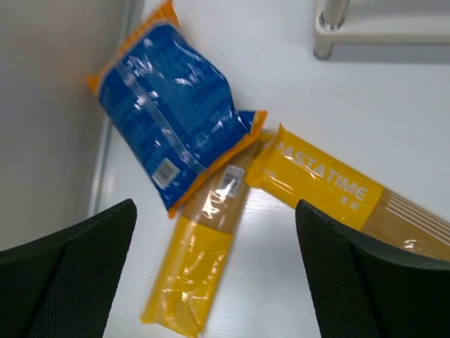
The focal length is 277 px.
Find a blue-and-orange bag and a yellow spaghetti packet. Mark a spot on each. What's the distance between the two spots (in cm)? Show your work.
Blue-and-orange bag: at (173, 116), depth: about 34.0 cm
Yellow spaghetti packet: at (200, 268), depth: about 34.7 cm
Gap across the image: about 19.2 cm
Depth gap = 34.7 - 34.0 = 0.7 cm
Straight-line distance = sqrt(gap across the image^2 + depth gap^2) = sqrt(19.2^2 + 0.7^2) = 19.2 cm
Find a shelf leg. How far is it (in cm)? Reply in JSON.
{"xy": [330, 18], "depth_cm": 31.5}
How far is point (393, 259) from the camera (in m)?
0.069
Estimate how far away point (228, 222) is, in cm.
35.2
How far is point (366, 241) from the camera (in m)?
0.088
